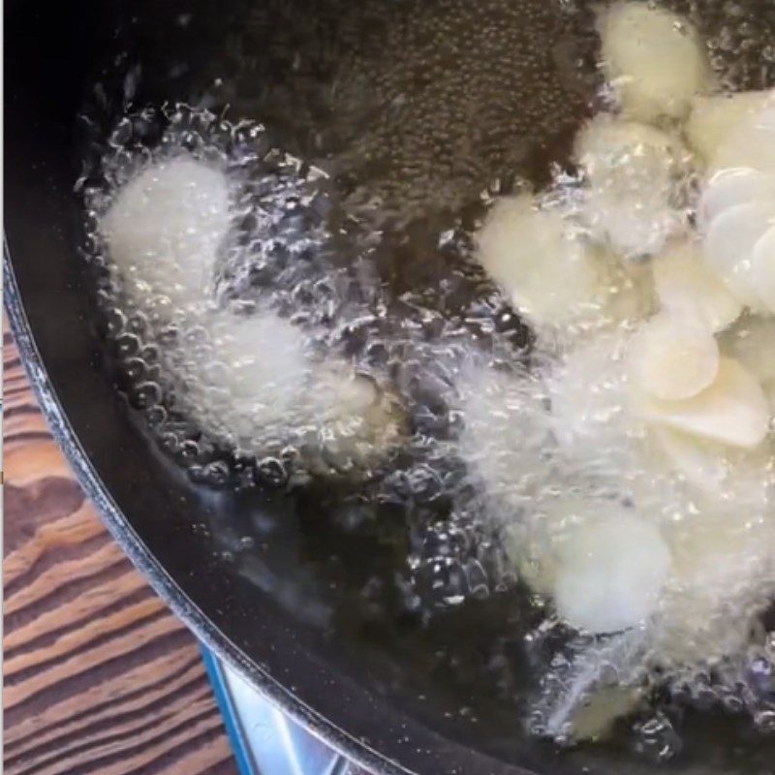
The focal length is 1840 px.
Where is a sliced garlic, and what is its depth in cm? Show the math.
Position in the image: (168, 231)
Edge pixels: (148, 304), (189, 157)
Size in the image = √((189 − 148)² + (304 − 157)²) = 153 px
Real size ≈ 2.6 cm
Distance from the camera = focal length × real size ÷ size in the image = 1840 × 2.6 ÷ 153 = 31.3 cm
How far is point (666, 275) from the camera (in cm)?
31.9
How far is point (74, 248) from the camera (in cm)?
30.2
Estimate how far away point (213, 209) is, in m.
0.318
